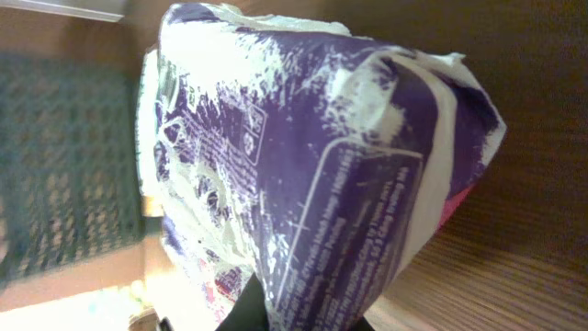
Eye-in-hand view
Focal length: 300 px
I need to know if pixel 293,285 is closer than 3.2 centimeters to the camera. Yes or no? no
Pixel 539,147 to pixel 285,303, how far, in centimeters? 7.9 centimeters
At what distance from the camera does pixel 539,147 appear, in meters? 0.080 meters
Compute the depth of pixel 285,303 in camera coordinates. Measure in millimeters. 65 millimeters
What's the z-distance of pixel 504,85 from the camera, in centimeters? 8.6 centimeters
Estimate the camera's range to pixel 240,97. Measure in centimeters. 8.1 centimeters
